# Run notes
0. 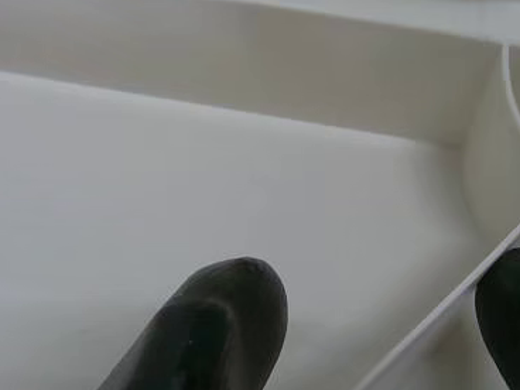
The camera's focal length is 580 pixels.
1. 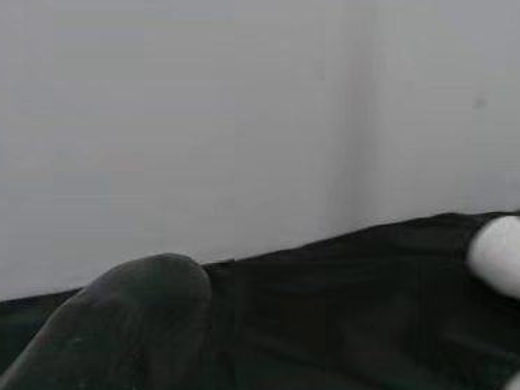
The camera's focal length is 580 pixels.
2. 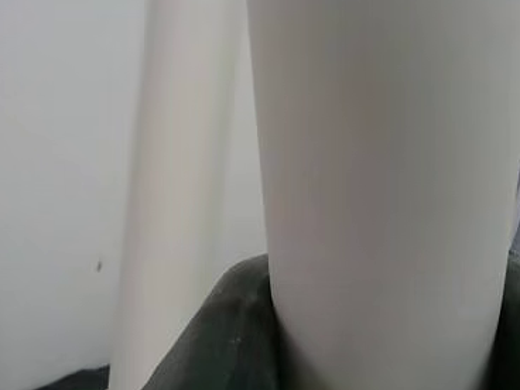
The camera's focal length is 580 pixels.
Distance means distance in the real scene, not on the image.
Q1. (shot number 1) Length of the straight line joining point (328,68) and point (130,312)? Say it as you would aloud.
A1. Thirteen inches.

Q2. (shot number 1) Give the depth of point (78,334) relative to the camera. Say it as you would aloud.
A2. Three inches.

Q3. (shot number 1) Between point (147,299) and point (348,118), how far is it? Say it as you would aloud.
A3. Thirteen inches.

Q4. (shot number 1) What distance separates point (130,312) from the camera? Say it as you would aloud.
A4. Three inches.

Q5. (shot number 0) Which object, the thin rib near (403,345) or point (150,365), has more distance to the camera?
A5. The thin rib near (403,345).

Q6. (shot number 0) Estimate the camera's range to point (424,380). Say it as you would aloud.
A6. Four inches.

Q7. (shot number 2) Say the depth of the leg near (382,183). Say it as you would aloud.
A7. Two inches.

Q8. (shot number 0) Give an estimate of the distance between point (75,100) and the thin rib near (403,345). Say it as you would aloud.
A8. Four inches.

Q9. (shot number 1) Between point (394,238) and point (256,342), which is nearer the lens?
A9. Point (256,342).

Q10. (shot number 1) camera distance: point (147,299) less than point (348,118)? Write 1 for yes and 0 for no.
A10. 1

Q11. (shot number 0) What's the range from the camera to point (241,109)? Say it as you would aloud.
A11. Six inches.

